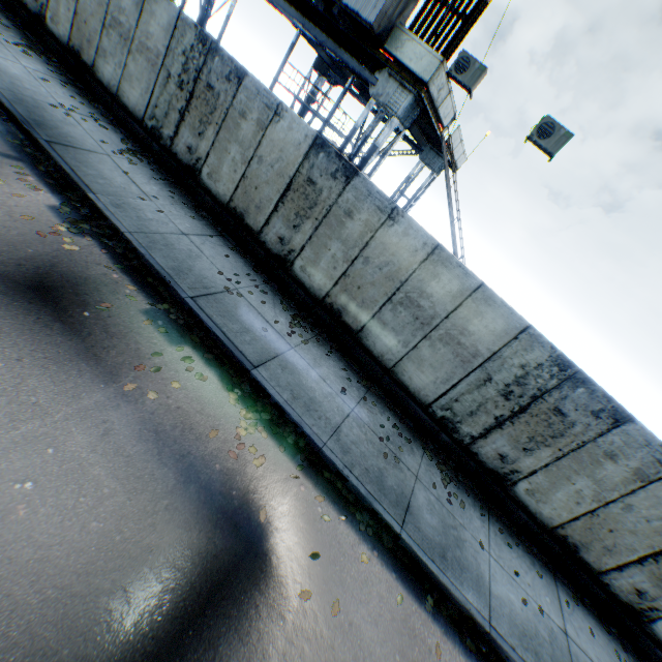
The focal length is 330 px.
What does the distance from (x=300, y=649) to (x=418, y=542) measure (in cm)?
258

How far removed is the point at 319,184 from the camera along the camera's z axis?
25.3 feet

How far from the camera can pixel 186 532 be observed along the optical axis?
3752 millimetres

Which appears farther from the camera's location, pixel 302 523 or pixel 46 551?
pixel 302 523

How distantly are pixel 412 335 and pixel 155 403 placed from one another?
5332mm

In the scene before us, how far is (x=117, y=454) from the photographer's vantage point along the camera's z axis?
12.7 ft

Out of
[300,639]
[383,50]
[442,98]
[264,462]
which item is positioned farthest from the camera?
[442,98]

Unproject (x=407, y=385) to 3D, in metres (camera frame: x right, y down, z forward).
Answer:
(1.82, 1.30, 7.94)

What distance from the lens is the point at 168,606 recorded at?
3.22 metres

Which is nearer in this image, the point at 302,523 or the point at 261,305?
the point at 302,523

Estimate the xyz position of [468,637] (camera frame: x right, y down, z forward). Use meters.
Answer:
(2.09, 4.67, 5.04)

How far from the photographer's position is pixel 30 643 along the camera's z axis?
2.58 m

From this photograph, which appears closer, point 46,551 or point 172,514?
point 46,551

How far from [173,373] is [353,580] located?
12.9ft

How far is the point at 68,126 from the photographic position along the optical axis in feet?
26.1

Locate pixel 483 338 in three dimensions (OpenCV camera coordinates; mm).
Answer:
(3225, 164, 6996)

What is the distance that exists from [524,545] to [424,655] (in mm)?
4250

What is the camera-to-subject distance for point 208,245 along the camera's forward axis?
8.06 metres

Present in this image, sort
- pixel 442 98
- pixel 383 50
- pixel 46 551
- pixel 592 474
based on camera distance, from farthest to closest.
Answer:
pixel 442 98
pixel 383 50
pixel 592 474
pixel 46 551

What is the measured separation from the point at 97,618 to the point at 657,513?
30.0 feet

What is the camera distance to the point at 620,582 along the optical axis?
6.98 meters

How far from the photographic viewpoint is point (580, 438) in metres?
6.67

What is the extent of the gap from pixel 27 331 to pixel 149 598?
3.49 m
